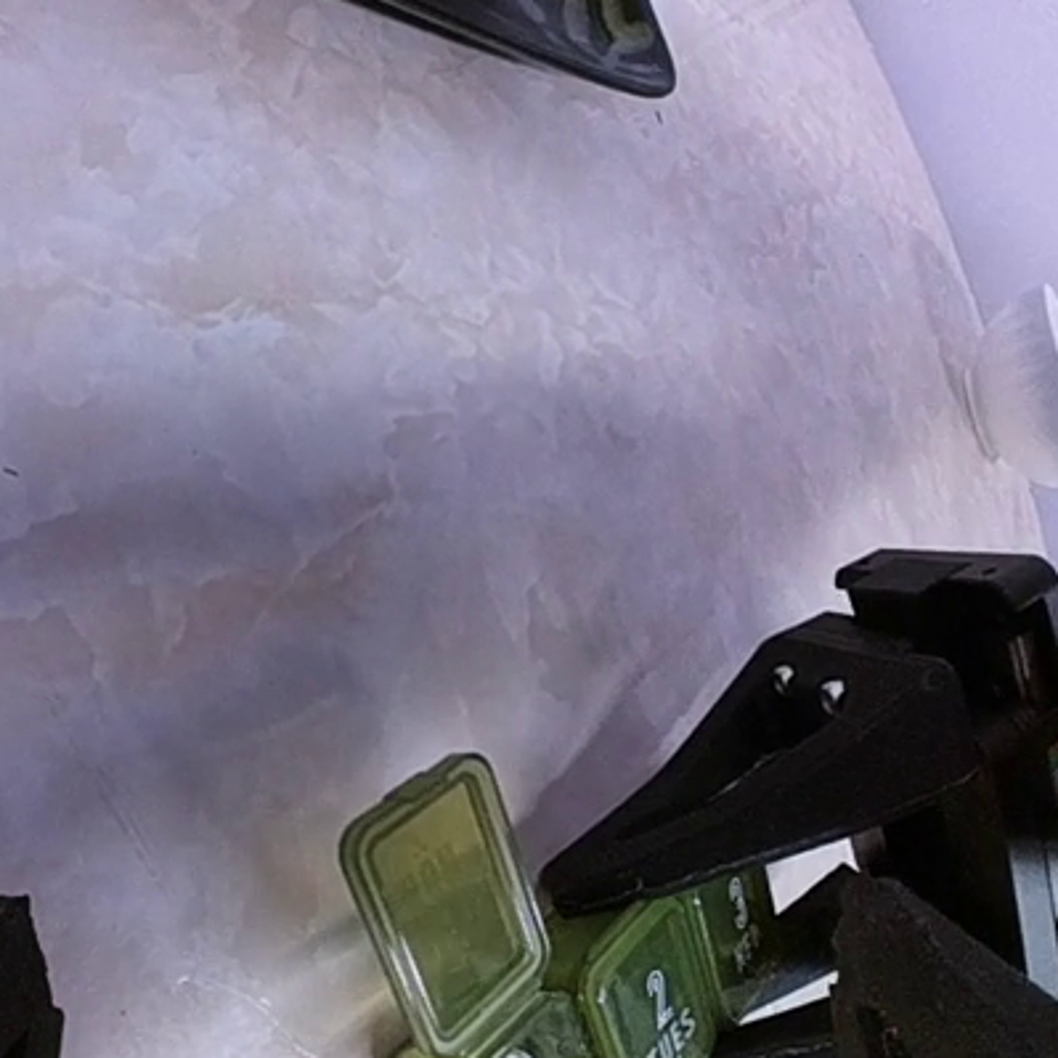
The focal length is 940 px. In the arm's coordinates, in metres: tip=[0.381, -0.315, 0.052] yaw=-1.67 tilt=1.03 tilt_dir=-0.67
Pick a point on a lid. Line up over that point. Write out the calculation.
Lid: at (446, 905)
Going straight down, the gripper lands at: (240, 919)
Error right in the image ≈ 0.021 m
Error up in the image ≈ 0.003 m
Image right, in the arm's axes = (cos(yaw), sin(yaw)) = (cos(-1.67), sin(-1.67)) = (-0.099, -0.995)
Image up, in the arm's axes = (-sin(yaw), cos(yaw)) = (0.995, -0.099)
Move = error right · image right + error up · image up = 0.021 · (-0.099, -0.995) + 0.003 · (0.995, -0.099) = (0.001, -0.021) m
New position = tip + move = (0.381, -0.315) + (0.001, -0.021) = (0.382, -0.336) m
Length of the move = √(0.001² + (-0.021)²) = 0.021 m
Lined up before the move (within 0.02 m)? 0.021 ≥ 0.02, so no
